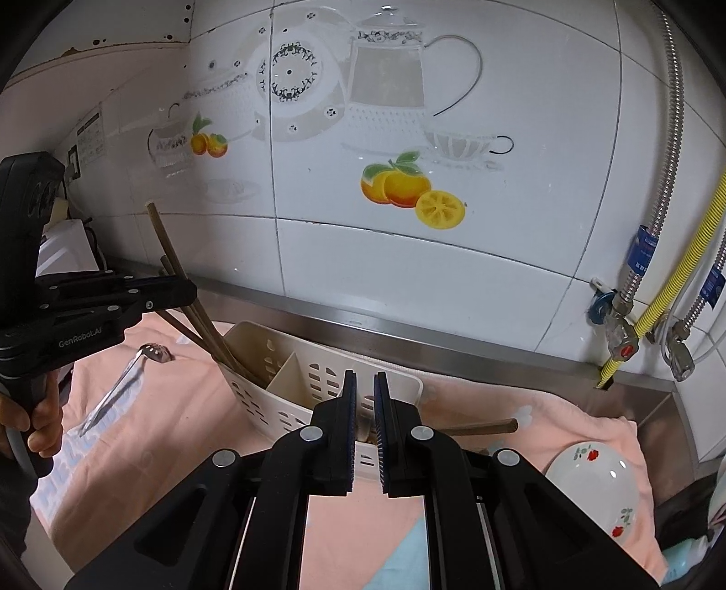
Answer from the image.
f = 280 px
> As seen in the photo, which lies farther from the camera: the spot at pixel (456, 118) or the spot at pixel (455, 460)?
The spot at pixel (456, 118)
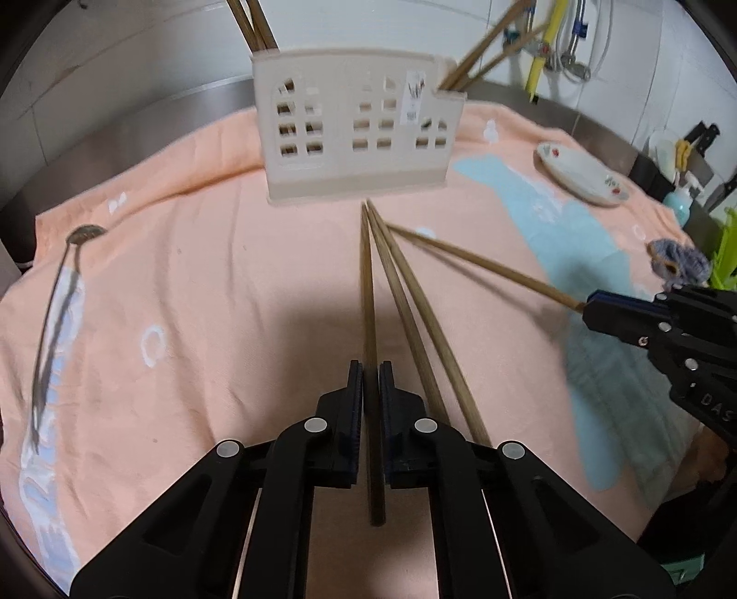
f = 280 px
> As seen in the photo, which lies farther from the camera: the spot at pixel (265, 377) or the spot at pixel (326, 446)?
The spot at pixel (265, 377)
